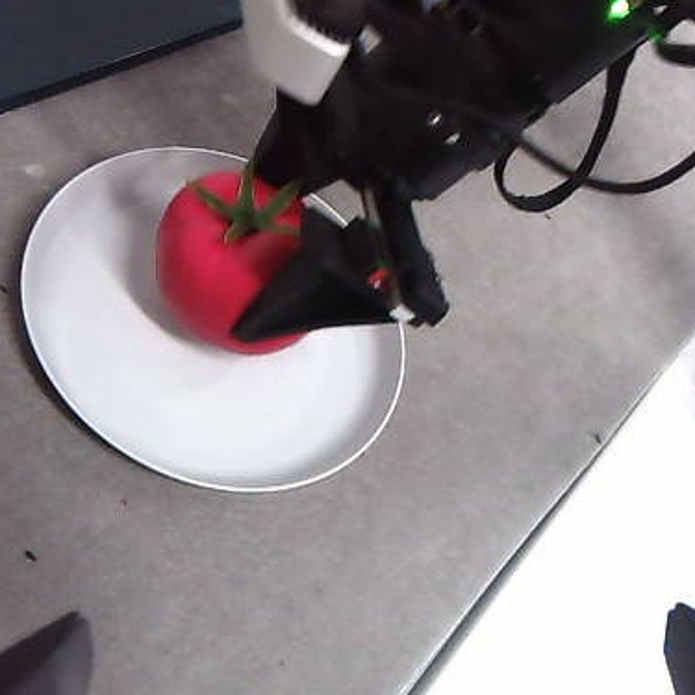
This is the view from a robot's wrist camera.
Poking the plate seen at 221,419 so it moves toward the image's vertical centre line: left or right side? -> left
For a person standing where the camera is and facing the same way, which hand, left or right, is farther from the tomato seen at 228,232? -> right
